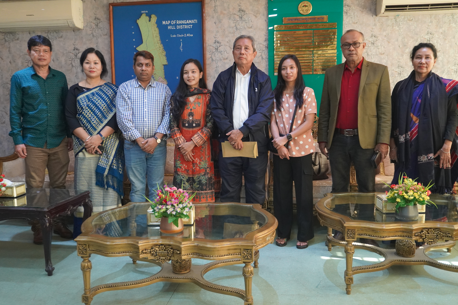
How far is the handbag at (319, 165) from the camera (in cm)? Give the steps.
Endpoints: (319, 152), (320, 179)
Real size ≈ 26.1 cm
Size in pixels = √((320 - 319)² + (179 - 152)²) = 27 px
Focal length ≈ 390 px
Distance = focal length · real size / size in pixels = 390 · 26.1 / 27 = 377.0 cm
